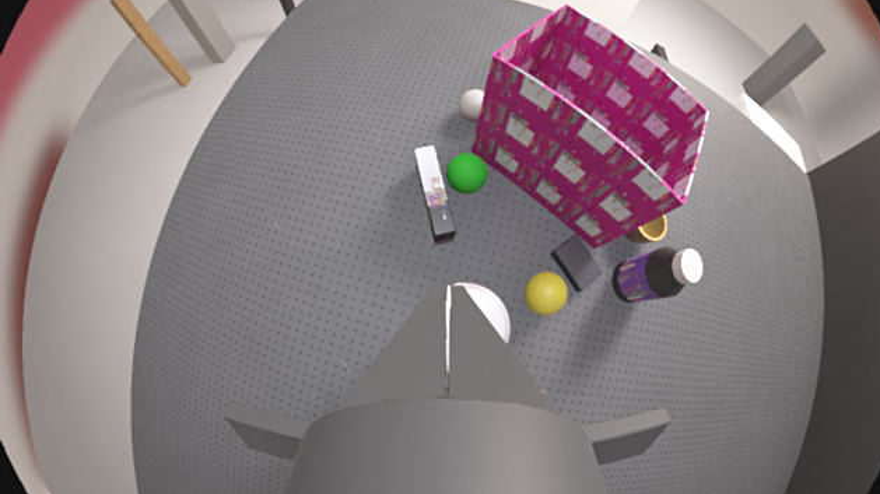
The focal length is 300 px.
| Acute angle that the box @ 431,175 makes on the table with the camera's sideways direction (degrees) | 77 |
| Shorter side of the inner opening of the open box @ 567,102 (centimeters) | 13.5 |
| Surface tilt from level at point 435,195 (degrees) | 0 |
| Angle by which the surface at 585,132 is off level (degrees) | 90 |
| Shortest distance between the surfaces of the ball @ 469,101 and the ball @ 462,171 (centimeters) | 5.4 |
